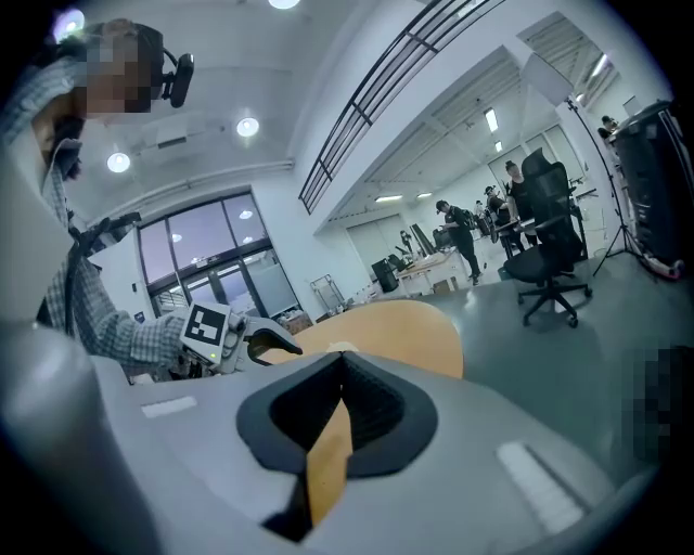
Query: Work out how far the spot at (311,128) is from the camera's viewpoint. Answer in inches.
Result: 116.4 inches
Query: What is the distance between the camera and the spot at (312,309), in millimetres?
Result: 3927 millimetres
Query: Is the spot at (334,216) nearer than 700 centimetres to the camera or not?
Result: yes
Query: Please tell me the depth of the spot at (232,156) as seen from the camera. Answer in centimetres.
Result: 295.8 centimetres
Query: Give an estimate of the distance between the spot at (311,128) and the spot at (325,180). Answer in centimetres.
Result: 133.0 centimetres
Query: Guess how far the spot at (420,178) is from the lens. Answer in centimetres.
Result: 387.4 centimetres
